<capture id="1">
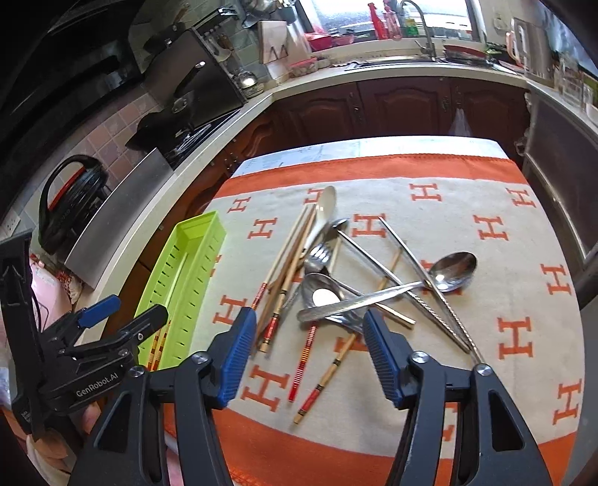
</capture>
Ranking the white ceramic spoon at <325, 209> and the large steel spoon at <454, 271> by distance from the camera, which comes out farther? the white ceramic spoon
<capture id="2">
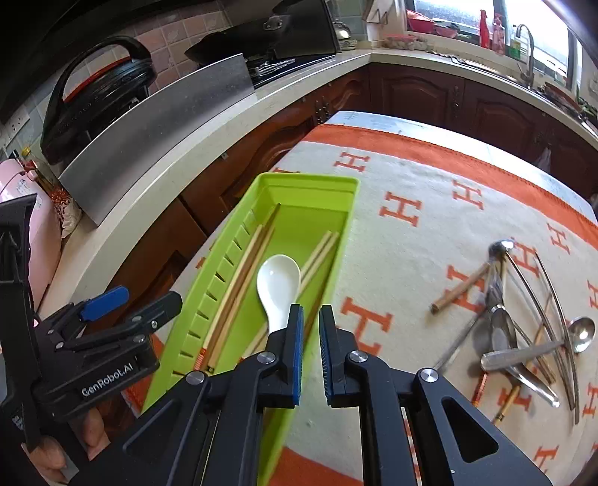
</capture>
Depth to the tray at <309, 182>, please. roughly 0.242 m
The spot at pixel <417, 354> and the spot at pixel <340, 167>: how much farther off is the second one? roughly 0.147 m
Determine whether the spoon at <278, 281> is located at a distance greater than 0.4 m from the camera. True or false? false
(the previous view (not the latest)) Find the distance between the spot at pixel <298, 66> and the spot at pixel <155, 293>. roughly 1.191 m
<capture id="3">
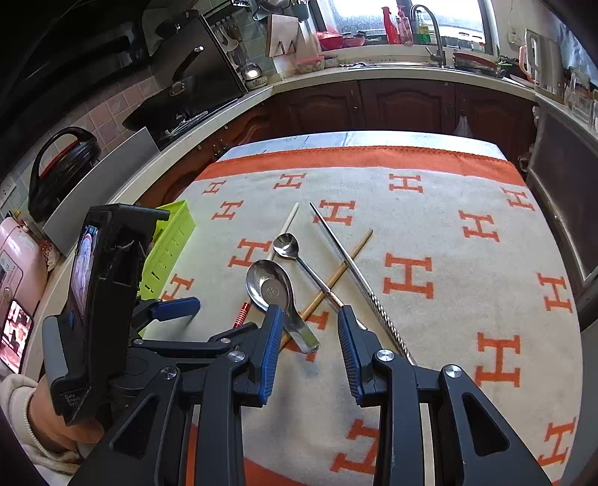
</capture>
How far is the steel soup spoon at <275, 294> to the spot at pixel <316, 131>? roughly 0.874 m
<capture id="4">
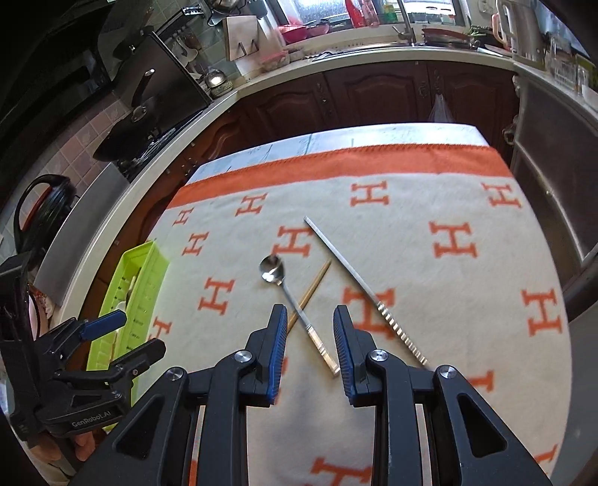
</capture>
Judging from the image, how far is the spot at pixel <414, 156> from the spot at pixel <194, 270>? roughly 0.351 m
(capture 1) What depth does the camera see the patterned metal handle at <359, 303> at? roughly 0.227 m
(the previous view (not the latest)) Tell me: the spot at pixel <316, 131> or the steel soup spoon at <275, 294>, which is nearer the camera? the steel soup spoon at <275, 294>
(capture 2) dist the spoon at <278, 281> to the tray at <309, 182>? roughly 0.112 m
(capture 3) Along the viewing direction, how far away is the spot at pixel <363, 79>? roughly 0.638 m
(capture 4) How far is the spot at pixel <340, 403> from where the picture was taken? roughly 0.151 m
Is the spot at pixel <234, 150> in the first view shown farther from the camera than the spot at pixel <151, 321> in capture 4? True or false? true
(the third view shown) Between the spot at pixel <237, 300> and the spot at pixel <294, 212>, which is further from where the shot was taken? the spot at pixel <294, 212>
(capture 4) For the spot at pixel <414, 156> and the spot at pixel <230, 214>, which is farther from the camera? the spot at pixel <230, 214>
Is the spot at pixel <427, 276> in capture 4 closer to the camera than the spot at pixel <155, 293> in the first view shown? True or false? true
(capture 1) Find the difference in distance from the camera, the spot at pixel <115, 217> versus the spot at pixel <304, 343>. roughly 0.117 m
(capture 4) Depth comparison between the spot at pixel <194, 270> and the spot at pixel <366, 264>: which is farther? the spot at pixel <194, 270>
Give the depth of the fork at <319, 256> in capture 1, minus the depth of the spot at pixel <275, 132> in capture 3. -0.571 m
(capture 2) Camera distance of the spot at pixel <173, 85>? roughly 0.208 m
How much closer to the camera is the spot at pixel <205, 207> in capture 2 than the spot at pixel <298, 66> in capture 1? 0.564 m
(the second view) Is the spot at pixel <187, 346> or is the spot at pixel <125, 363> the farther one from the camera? the spot at pixel <187, 346>
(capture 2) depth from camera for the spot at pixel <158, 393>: roughly 0.138 m
